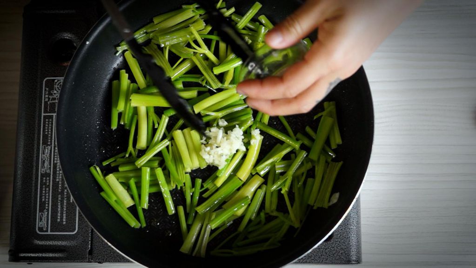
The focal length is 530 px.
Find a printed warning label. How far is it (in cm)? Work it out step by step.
Position in the image: (52, 173)
Edge pixels: (47, 77), (56, 233)
Size in pixels = sqrt((56 - 47)**2 + (233 - 77)**2) = 156 px
True size ~ 15.0 cm
Distance = focal length * true size / size in pixels = 530 * 15.0 / 156 = 51.0 cm
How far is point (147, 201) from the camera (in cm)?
50.6
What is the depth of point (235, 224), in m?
0.515
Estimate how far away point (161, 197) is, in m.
0.521
